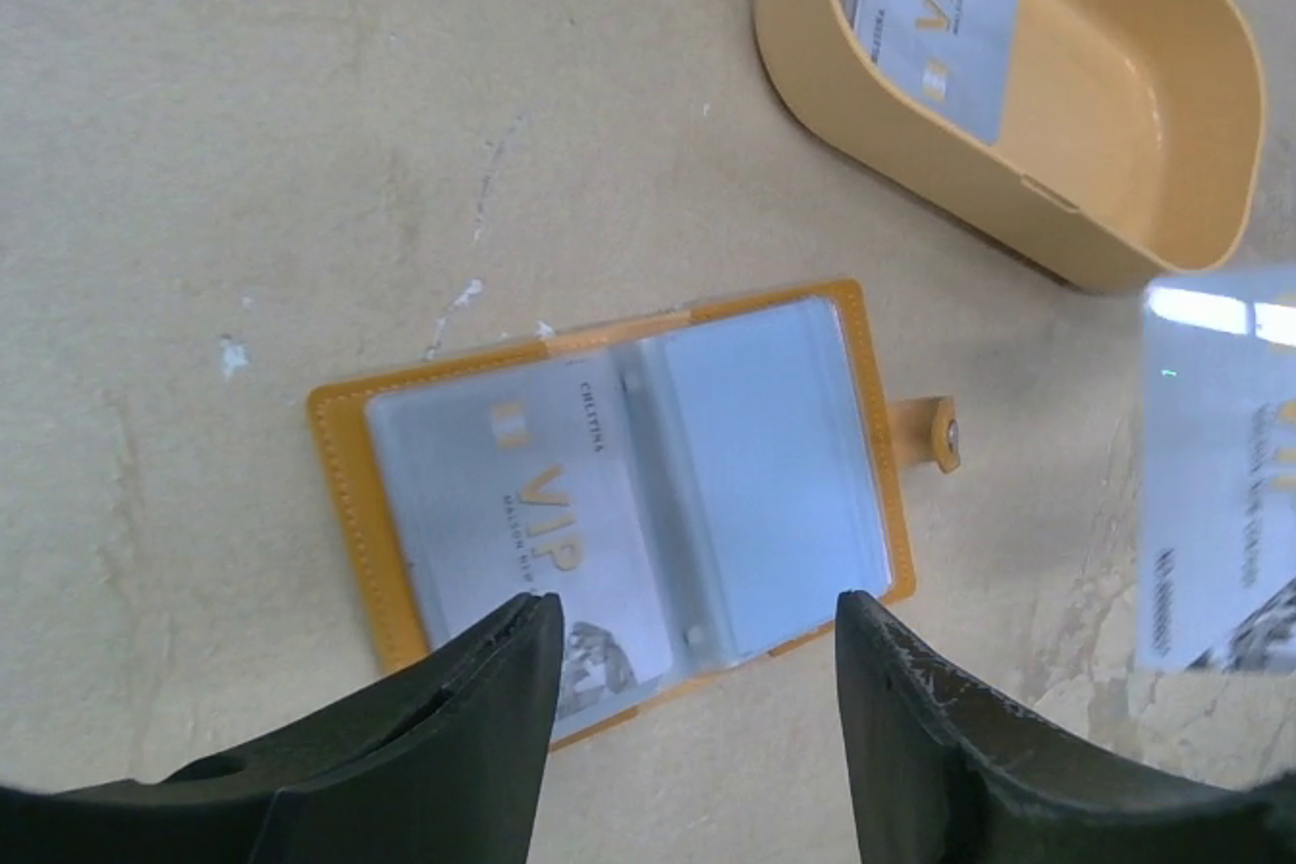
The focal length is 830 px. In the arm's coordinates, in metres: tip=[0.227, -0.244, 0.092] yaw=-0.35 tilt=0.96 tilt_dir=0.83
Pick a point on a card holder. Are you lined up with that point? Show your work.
Card holder: pixel (639, 463)
Going straight down, the gripper lands at: (573, 574)
Offset right in the image ≈ 0.017 m
Offset up in the image ≈ 0.029 m
Image right, in the arm's axes = (cos(yaw), sin(yaw)) = (cos(-0.35), sin(-0.35)) = (0.939, -0.343)
Image up, in the arm's axes = (-sin(yaw), cos(yaw)) = (0.343, 0.939)
Move = offset right · image right + offset up · image up = 0.017 · (0.939, -0.343) + 0.029 · (0.343, 0.939) = (0.026, 0.021) m
New position = tip + move = (0.227, -0.244) + (0.026, 0.021) = (0.253, -0.223) m
Distance to move = √(0.026² + 0.021²) = 0.033 m
Lined up (within 0.02 m)? 0.033 ≥ 0.02, so no
